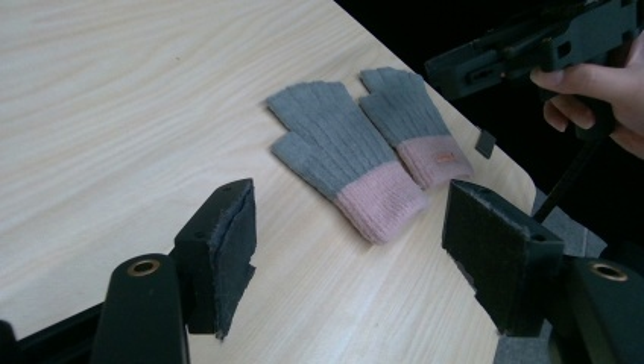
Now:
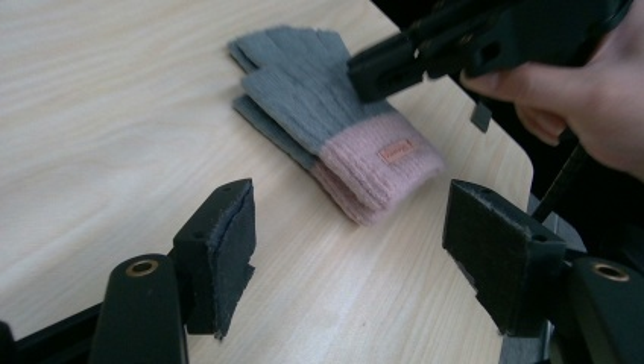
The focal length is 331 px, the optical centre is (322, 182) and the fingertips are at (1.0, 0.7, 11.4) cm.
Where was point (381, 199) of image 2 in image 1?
[392, 221]
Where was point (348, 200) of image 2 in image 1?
[364, 224]
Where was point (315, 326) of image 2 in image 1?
[338, 325]
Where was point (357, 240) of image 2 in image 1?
[372, 257]
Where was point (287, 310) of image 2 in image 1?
[316, 312]
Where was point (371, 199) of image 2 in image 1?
[383, 221]
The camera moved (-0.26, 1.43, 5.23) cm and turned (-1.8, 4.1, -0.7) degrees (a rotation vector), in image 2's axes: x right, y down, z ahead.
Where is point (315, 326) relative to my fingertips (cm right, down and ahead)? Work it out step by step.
Match in image 1: (338, 325)
Lens distortion: small
Corrected for the turn = (338, 325) rotated by (1.8, -4.1, 0.7) degrees = (313, 313)
Parallax in y = 313 - 326 = -13 px
Pixels from centre = 313 - 182 = 131 px
Depth = (focal length × move down - pixels from centre × move ahead) / parallax = (331 × 1.43 - 131 × 5.23) / (-13) = (473.33 - 685.13) / (-13) = -211.8 / (-13) = 16.3 cm
Right of the camera = (x - centre x) × depth / focal length = (315 - 322) × 16.3 / 331 = -0.3 cm
Down from the camera = (y - centre y) × depth / focal length = (326 - 182) × 16.3 / 331 = 7.1 cm
From the fingertips = (right, down, depth) - fingertips = (-0.3, 7.1, 16.3) - (1.0, 0.7, 11.4) = (-1.3, 6.4, 4.9) cm
Would closing now pinch that exact spot? no
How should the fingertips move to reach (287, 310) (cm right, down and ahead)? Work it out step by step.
Match in image 1: (316, 312)
Lens distortion: small, but the parallax is too slight for a reliable depth
Estimated depth ≈ 16.5 cm
Right of the camera = (x - centre x) × depth / focal length = (287 - 322) × 16.5 / 331 = -1.7 cm
Down from the camera = (y - centre y) × depth / focal length = (310 - 182) × 16.5 / 331 = 6.4 cm
From the fingertips = (right, down, depth) - fingertips = (-1.7, 6.4, 16.5) - (1.0, 0.7, 11.4) = (-2.7, 5.7, 5.1) cm
Would closing now pinch that exact spot? no
